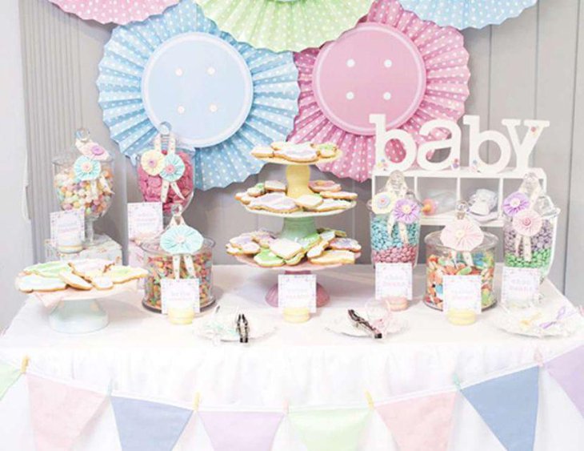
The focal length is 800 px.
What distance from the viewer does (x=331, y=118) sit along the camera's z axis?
2.00 metres

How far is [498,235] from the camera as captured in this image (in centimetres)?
212

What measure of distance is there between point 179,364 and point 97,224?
698mm

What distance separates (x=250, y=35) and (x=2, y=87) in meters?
0.63

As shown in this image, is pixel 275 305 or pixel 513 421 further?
pixel 275 305

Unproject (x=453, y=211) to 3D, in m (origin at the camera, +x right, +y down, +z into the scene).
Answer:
(0.38, -0.03, 1.90)

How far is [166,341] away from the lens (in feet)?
5.07

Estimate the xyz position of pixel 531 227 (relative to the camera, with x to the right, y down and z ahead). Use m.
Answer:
(0.50, 0.00, 1.67)

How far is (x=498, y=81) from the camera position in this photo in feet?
6.66

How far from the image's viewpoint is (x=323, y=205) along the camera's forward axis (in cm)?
167

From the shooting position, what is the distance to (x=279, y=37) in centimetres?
196

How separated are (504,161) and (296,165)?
19.3 inches

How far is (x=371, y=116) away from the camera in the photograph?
6.20 feet

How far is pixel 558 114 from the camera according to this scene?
205 centimetres

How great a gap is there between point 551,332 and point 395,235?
38 centimetres

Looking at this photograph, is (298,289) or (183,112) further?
(183,112)

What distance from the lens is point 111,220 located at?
2.07 meters

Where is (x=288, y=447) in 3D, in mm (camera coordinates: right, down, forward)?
(-7, 402, 1459)

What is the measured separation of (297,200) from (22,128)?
2.63 ft

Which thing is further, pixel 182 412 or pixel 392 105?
pixel 392 105

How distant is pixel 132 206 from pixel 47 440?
581 mm
